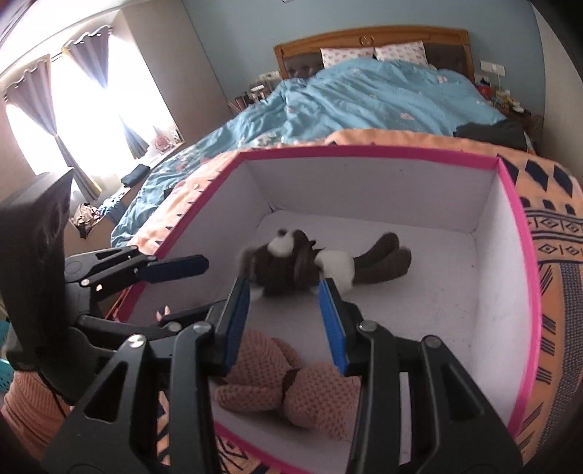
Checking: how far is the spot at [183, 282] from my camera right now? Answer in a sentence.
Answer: I'd estimate 0.219 m.
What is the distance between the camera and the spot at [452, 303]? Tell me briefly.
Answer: Somewhere near 0.160 m.
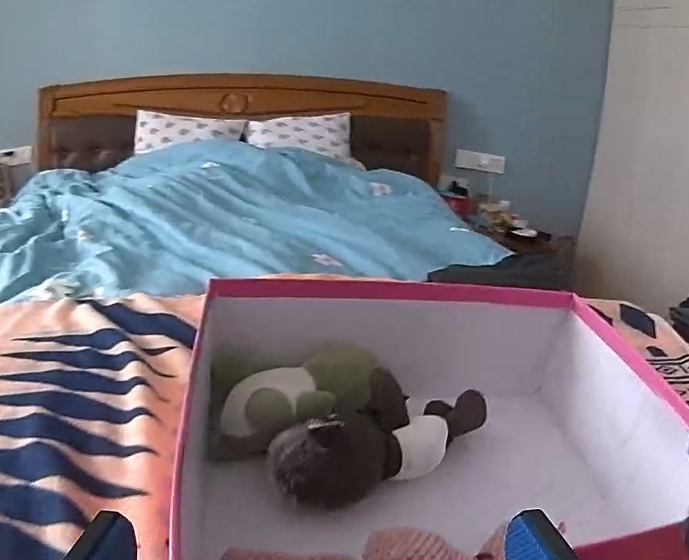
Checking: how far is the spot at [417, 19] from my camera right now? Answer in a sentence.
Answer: I'd estimate 2.012 m.
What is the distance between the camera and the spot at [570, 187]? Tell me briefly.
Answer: Somewhere near 2.357 m.
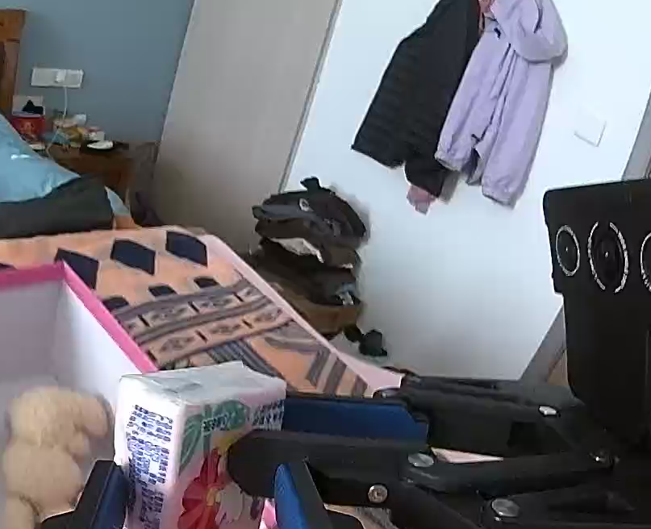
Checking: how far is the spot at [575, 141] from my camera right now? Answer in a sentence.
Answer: I'd estimate 1.333 m.
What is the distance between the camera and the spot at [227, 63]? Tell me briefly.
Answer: Somewhere near 2.113 m.
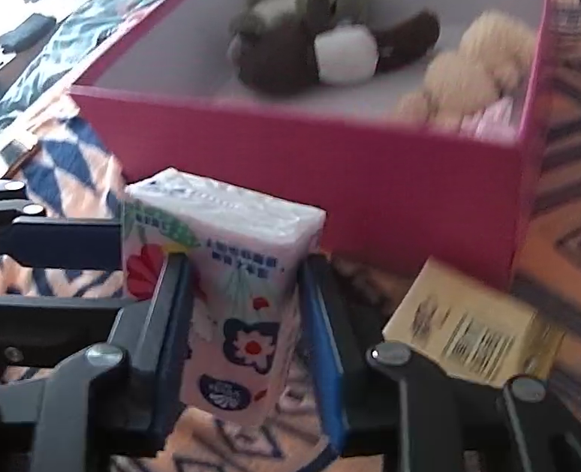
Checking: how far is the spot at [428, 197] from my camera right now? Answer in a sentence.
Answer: I'd estimate 0.177 m.
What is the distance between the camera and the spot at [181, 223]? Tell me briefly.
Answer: Somewhere near 0.120 m.
